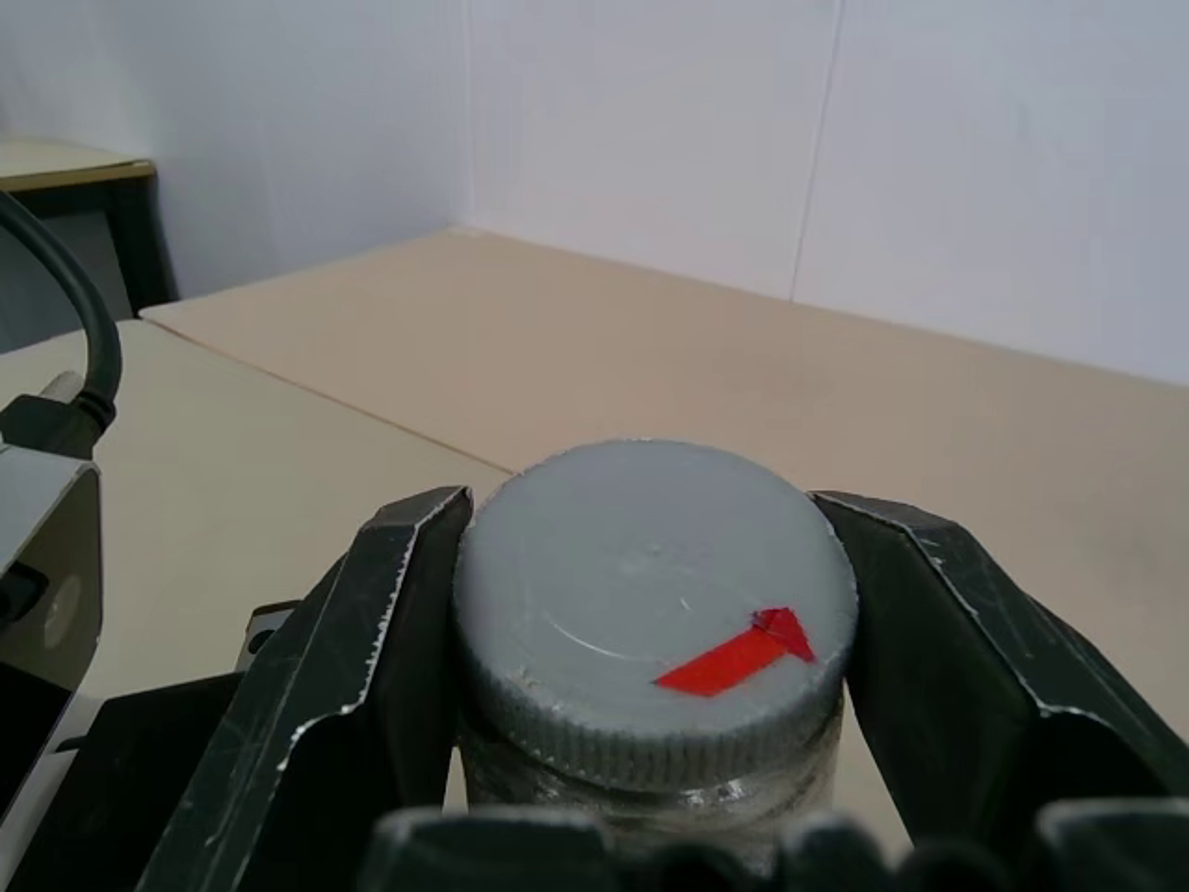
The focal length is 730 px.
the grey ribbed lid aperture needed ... 4.2 centimeters
